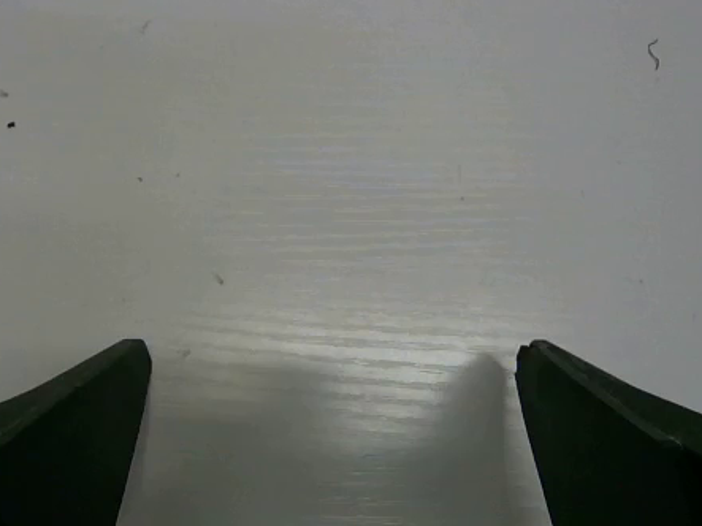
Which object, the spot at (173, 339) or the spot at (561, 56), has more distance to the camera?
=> the spot at (561, 56)
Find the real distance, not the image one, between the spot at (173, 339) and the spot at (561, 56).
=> ~13.7cm
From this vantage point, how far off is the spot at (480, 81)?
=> ~17.9cm
